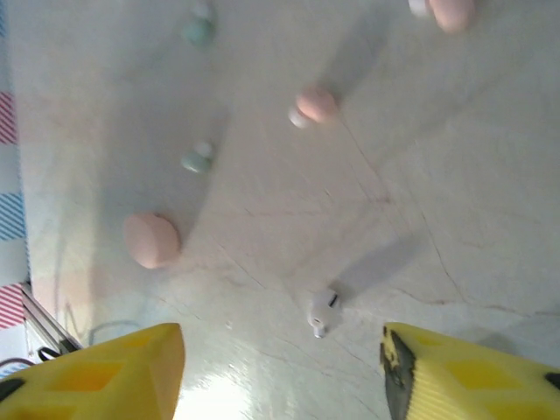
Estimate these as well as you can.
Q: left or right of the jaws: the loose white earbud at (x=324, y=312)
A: right
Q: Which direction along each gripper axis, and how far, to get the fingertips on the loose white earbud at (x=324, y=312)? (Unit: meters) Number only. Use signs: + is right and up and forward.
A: 0.027, -0.072, 0.089
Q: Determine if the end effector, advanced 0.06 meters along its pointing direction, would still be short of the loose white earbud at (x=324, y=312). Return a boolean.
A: true
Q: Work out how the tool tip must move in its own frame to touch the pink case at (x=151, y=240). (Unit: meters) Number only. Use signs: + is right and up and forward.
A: -0.101, -0.069, 0.168
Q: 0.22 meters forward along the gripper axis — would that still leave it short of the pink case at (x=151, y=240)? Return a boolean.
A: false
